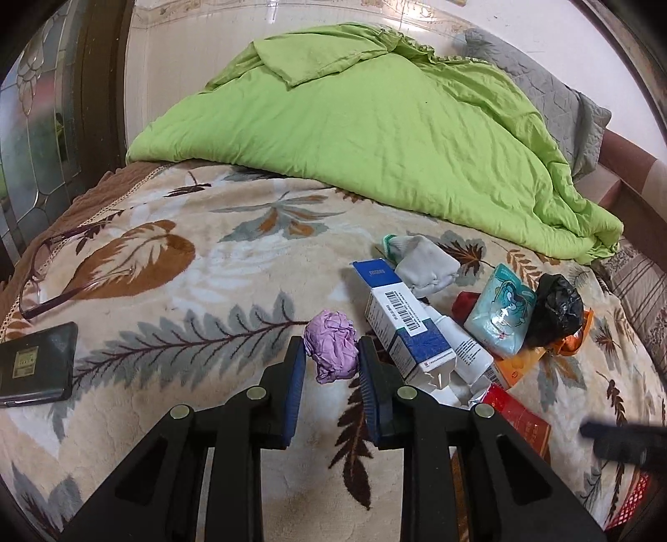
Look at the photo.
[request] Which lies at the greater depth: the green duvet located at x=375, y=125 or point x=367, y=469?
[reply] The green duvet located at x=375, y=125.
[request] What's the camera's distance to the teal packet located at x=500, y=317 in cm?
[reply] 17.3cm.
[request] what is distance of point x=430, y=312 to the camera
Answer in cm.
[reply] 20.7cm.
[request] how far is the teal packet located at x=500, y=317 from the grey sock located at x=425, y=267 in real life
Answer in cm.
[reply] 7.8cm.
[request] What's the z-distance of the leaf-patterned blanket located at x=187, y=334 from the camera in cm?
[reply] 16.6cm.
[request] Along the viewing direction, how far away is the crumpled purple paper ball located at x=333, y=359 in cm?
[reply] 10.3cm.
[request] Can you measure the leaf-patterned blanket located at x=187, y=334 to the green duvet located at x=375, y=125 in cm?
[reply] 41.7cm.
